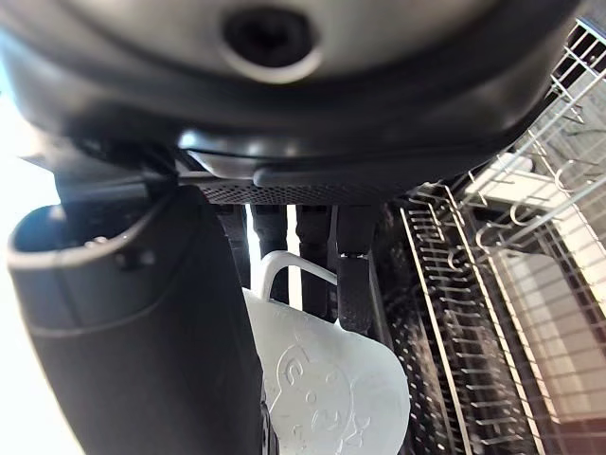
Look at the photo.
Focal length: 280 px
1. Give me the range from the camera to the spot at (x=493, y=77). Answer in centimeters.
4.7 cm
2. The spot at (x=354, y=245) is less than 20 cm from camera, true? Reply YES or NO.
YES
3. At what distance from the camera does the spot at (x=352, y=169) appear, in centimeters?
6.1 cm
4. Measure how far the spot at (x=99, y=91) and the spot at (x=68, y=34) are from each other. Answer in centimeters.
0.8 cm
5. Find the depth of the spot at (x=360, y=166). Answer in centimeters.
6.1 cm
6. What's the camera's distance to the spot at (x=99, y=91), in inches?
1.7 in
